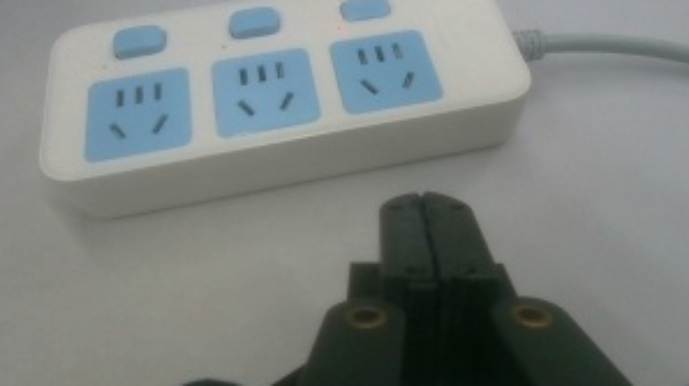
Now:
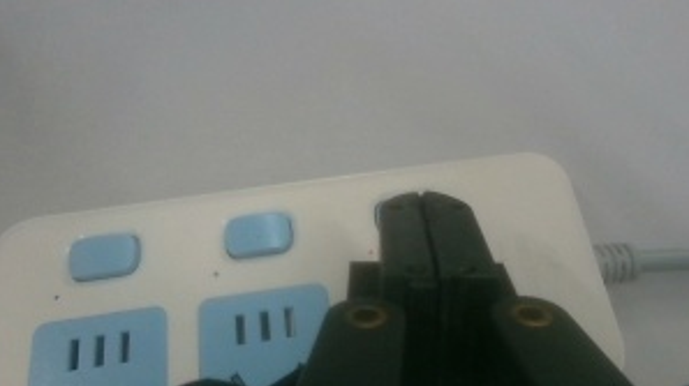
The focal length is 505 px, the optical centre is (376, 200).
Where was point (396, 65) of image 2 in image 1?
out of view
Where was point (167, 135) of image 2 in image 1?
[178, 2]
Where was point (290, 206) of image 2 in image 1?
[276, 5]
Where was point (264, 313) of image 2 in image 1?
[261, 66]
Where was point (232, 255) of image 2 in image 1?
[234, 36]
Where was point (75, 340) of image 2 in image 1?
[120, 90]
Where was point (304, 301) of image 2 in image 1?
[291, 59]
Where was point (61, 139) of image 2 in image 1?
[93, 9]
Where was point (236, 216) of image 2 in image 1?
[237, 10]
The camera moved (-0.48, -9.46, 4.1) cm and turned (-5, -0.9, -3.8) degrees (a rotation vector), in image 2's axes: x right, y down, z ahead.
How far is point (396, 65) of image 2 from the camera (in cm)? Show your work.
Same point in image 1: out of view, so can't triangulate
Depth ≈ 20.1 cm
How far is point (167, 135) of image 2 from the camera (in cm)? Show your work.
Same point in image 1: (178, 2)
Lens distortion: small
Corrected for the turn = (178, 2) rotated by (5, 0.9, 3.8) degrees = (195, -63)
Shift in y = -63 - 135 = -198 px
Pixels from centre = -63 - 200 = -263 px
Depth = (focal length · move down - pixels from centre · move ahead) / shift = (505 · (-9.46) - (-263) · 4.1) / (-198) = (-4777.3 - (-1078.3)) / (-198) = -3699 / (-198) = 18.7 cm
